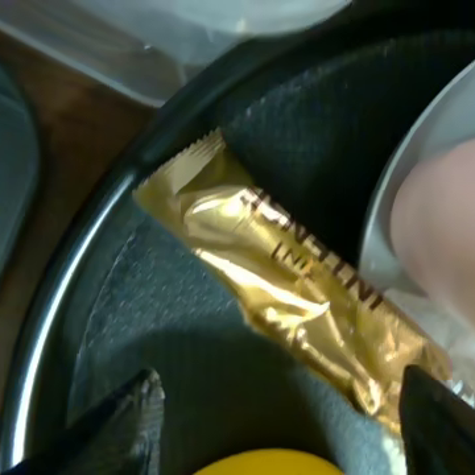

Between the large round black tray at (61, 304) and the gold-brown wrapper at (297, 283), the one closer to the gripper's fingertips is the gold-brown wrapper.
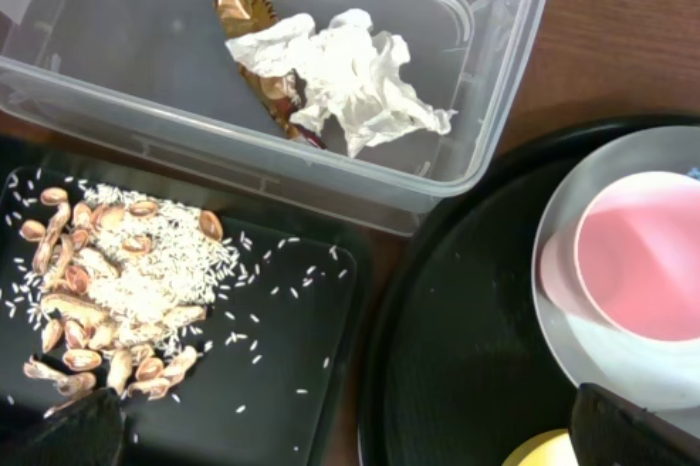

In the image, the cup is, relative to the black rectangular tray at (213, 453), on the right.
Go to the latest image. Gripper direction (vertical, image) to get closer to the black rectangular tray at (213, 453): down.
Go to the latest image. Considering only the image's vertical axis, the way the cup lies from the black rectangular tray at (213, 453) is up.
